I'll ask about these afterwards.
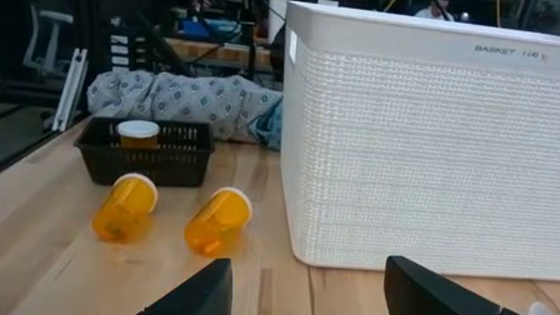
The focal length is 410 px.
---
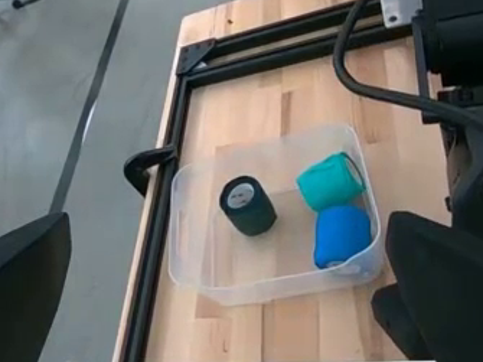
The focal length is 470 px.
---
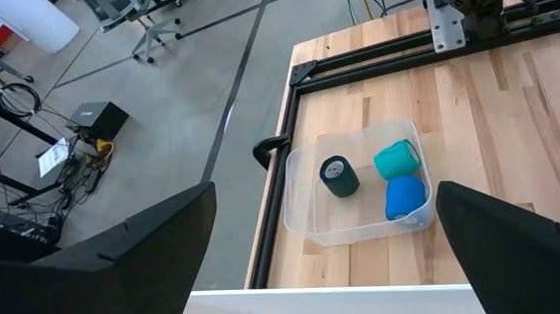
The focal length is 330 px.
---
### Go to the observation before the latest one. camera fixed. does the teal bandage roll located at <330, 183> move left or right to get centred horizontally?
Left.

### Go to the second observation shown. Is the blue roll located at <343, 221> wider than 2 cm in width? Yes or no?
Yes.

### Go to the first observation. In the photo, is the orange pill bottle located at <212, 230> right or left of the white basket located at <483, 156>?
Left.

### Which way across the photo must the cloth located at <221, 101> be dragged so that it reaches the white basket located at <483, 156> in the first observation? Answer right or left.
Right.

